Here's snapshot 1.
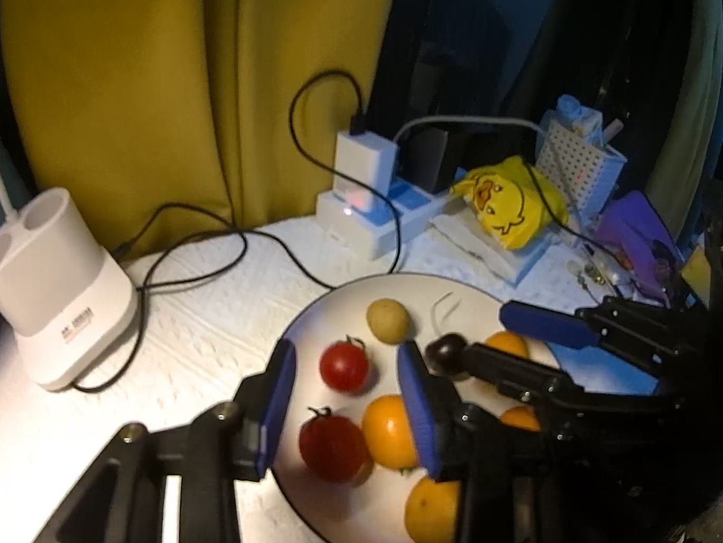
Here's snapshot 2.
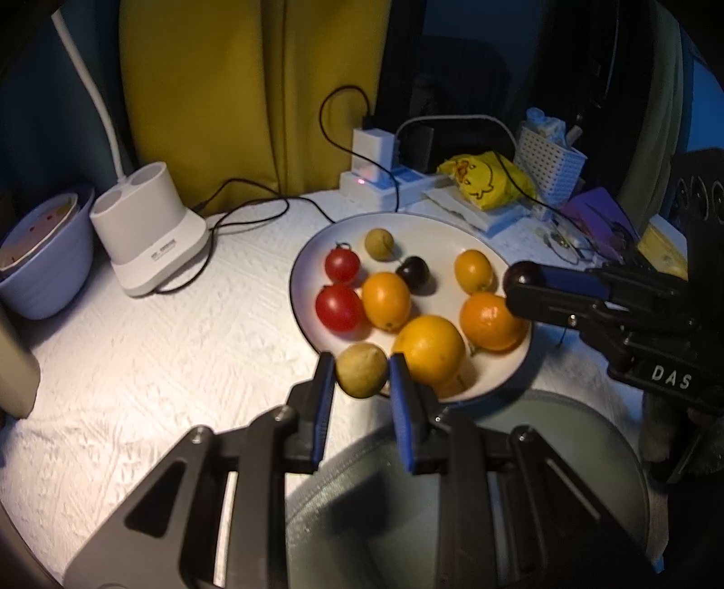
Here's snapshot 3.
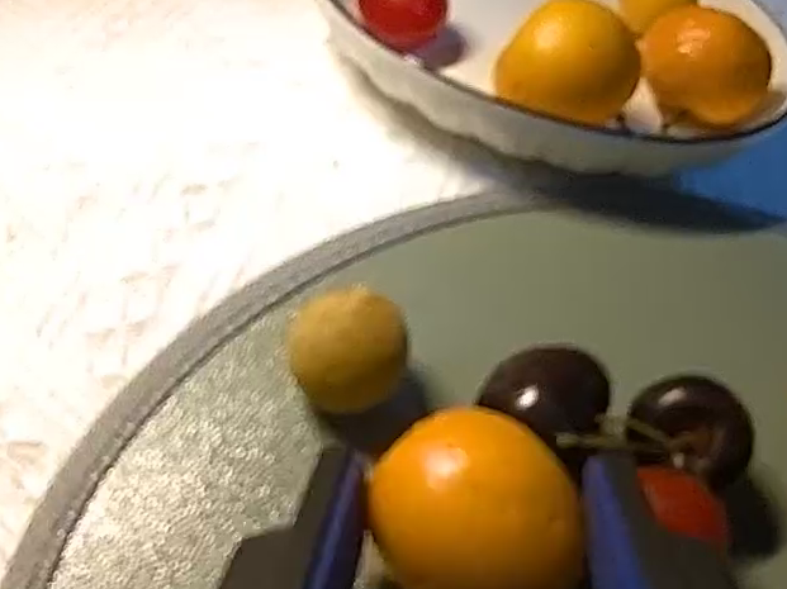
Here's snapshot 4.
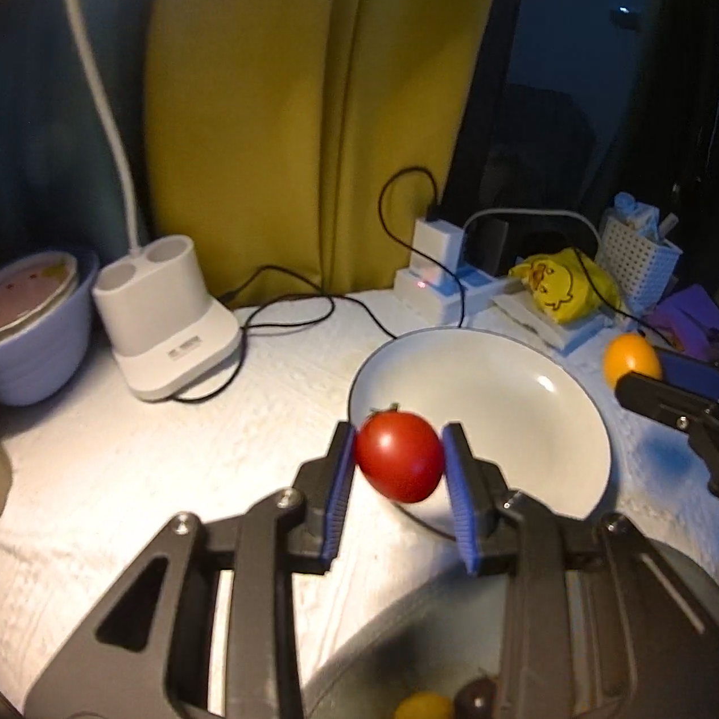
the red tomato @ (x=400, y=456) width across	3.2 cm
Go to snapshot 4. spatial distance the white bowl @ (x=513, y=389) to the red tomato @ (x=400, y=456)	18.3 cm
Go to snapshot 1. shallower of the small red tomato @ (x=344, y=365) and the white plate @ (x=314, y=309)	The small red tomato
